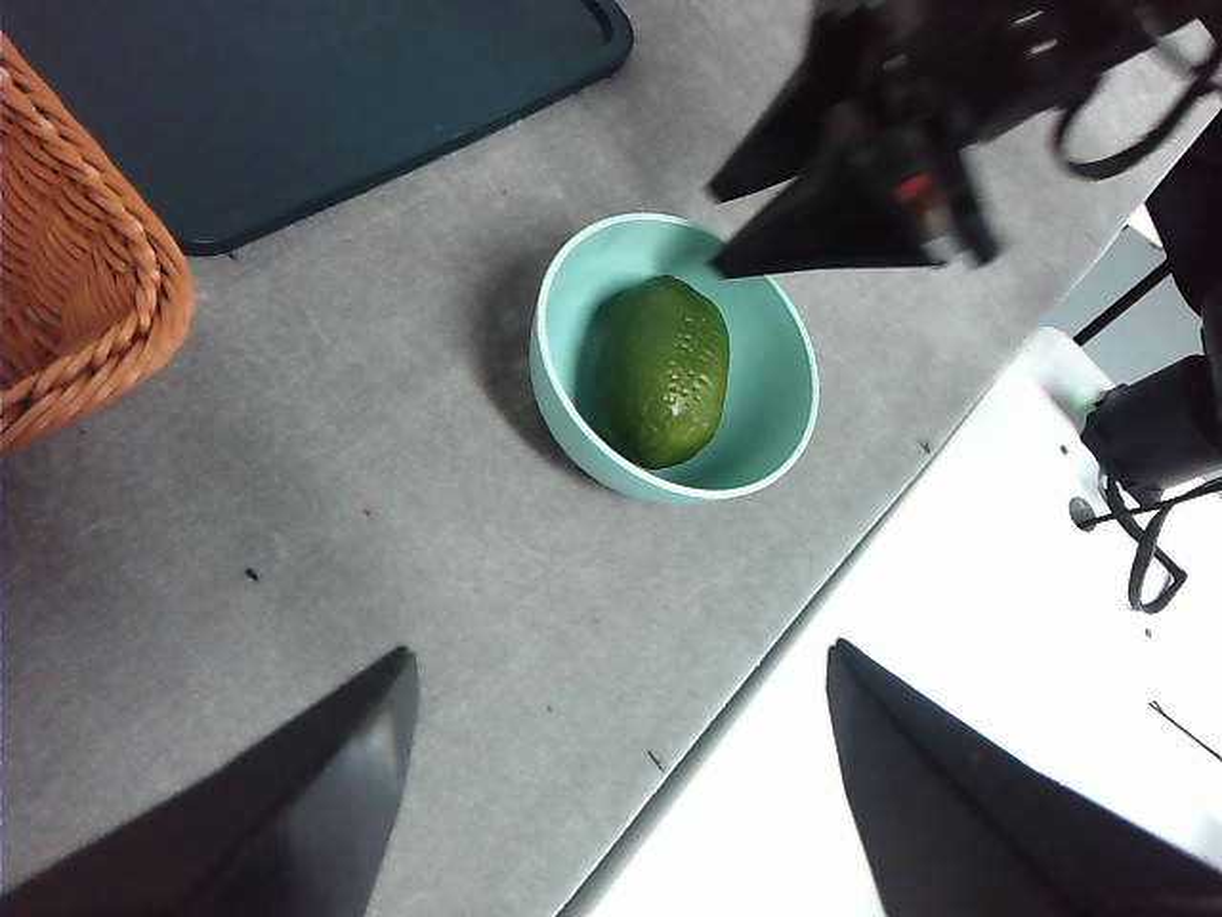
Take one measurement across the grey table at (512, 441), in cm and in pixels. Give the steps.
True size ~ 25.9 cm
Edges: (267, 239), (765, 650)
Size in pixels = sqrt((765 - 267)**2 + (650 - 239)**2) = 646 px
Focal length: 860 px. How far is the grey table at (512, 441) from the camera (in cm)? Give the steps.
Distance from the camera = focal length * true size / size in pixels = 860 * 25.9 / 646 = 34.5 cm
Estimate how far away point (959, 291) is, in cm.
50.2
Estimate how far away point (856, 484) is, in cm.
41.9
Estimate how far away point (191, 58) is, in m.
0.345
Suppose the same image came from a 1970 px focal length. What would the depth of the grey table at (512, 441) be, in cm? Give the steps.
Distance from the camera = focal length * true size / size in pixels = 1970 * 25.9 / 646 = 79.0 cm
